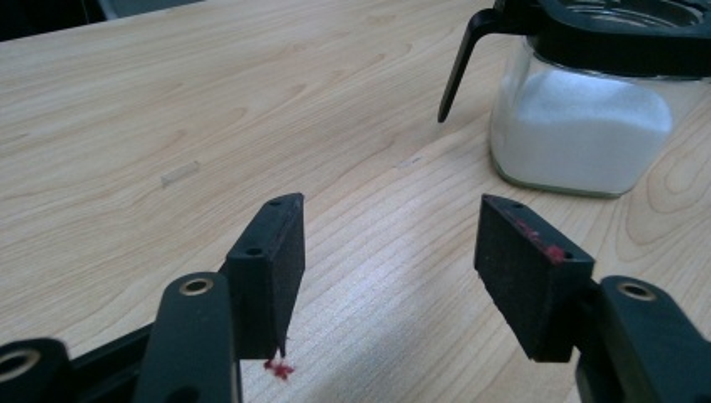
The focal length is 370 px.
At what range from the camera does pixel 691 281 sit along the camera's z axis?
0.15 m

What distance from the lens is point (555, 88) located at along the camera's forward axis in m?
0.16

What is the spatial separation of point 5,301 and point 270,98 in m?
0.18

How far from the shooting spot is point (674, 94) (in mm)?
146

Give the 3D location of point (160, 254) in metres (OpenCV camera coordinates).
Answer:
(-0.086, 0.023, 0.160)

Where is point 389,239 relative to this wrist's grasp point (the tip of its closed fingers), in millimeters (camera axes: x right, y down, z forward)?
(6, 10, 54)

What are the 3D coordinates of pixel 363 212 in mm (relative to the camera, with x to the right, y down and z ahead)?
(3, 5, 179)

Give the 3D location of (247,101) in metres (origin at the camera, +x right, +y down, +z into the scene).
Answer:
(-0.076, -0.070, 0.253)

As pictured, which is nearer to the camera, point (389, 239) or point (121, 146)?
point (389, 239)

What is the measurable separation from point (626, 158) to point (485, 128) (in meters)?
0.08

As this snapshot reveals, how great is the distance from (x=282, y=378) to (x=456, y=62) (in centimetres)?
16.2

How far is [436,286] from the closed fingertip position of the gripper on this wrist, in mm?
51

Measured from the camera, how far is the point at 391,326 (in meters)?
0.14

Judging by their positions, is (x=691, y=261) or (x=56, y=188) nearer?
(x=691, y=261)

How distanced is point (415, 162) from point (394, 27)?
20.9cm

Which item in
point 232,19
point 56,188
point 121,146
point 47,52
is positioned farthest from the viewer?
point 232,19

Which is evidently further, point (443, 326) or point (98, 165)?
point (98, 165)

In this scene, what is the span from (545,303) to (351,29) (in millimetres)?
341

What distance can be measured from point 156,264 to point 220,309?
0.377ft

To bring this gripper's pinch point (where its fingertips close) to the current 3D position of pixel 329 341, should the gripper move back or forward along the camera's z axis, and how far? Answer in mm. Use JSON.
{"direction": "forward", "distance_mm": 20}

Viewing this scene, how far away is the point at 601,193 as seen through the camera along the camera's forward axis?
184 millimetres

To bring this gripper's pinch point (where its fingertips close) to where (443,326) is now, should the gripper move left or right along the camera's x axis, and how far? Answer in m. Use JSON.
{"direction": "right", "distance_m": 0.024}

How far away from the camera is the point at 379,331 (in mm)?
136

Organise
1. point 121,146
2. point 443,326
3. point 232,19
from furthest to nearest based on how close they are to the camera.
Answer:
point 232,19 > point 121,146 > point 443,326

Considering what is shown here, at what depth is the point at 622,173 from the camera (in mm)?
174

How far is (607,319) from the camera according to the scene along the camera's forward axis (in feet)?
0.20

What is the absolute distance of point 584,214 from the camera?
0.18 m
